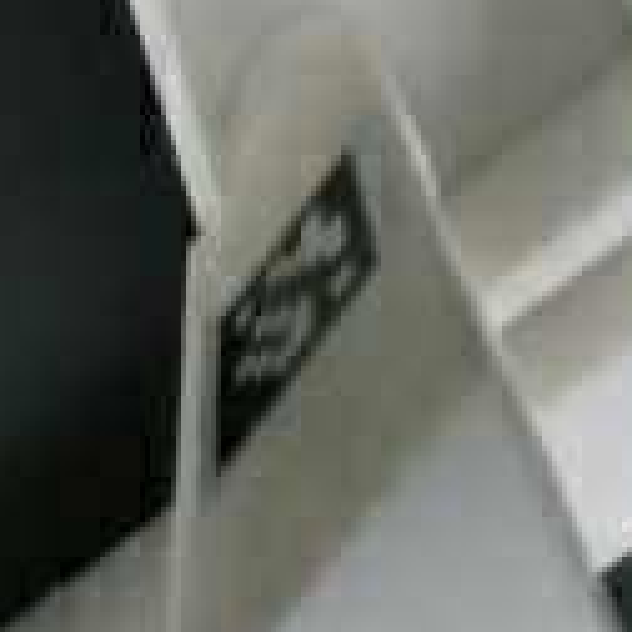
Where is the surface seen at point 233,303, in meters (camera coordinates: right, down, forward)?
(-0.010, -0.001, 0.096)

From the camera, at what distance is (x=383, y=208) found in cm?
8.1

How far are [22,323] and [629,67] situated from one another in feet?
0.365

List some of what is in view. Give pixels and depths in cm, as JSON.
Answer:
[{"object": "tag", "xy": [288, 293], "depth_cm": 8.7}]

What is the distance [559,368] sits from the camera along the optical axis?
13.1 cm

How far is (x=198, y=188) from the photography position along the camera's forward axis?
0.377ft

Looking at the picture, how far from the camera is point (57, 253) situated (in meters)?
0.142

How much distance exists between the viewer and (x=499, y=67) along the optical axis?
14.3 centimetres

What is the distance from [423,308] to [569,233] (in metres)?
0.064

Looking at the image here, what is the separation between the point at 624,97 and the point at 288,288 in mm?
76

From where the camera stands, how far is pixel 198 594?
7.1cm

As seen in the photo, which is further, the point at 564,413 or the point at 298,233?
the point at 564,413

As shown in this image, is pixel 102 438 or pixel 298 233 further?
pixel 102 438

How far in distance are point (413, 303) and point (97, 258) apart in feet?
0.292

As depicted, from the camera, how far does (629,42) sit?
5.69 inches

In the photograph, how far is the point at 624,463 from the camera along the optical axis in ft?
0.433

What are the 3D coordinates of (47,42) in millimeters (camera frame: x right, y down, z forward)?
(-46, -27, 133)

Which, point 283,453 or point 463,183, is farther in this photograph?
point 463,183
